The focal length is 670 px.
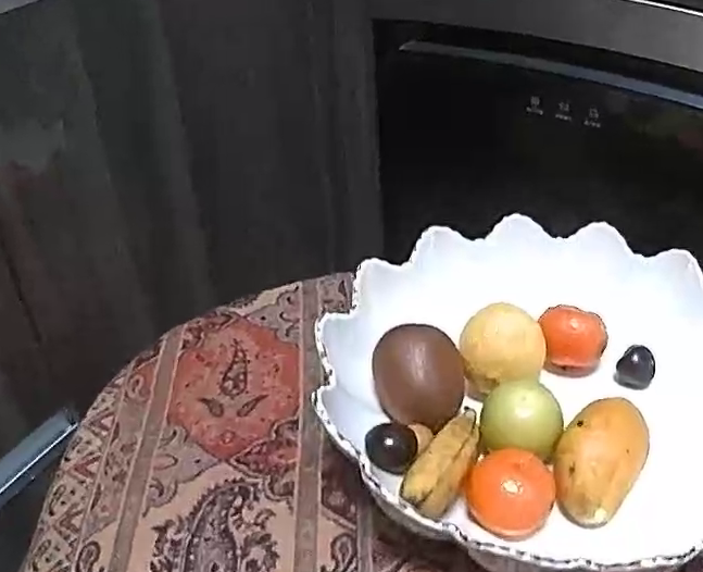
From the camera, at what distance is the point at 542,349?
0.390 meters

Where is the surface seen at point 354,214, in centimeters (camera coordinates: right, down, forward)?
(0.3, -8.3, 77.2)

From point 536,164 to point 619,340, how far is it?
23.6 cm

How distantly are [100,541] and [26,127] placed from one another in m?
0.282

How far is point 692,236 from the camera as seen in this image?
550 millimetres

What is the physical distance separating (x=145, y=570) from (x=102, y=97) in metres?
0.338

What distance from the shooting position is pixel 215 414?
0.425 meters

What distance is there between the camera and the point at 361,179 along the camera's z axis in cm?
74.5

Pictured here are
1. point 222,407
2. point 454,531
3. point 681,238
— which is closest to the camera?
point 454,531

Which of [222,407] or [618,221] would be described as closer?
[222,407]

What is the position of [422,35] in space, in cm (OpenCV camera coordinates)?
(6.6, -24.8, 62.1)

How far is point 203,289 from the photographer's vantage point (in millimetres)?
623

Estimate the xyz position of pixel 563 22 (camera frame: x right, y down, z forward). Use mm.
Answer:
(177, -234, 528)

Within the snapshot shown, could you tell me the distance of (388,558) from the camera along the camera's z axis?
322 mm

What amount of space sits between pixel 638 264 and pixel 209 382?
312 mm

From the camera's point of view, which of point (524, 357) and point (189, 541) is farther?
point (524, 357)

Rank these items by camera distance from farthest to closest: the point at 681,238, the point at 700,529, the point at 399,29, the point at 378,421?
the point at 399,29, the point at 681,238, the point at 378,421, the point at 700,529

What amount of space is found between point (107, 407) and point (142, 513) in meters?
0.106

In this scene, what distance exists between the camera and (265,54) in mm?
601

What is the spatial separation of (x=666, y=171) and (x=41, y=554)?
1.838 ft

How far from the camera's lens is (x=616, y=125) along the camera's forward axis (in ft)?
1.791

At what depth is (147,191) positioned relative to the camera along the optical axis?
534 mm
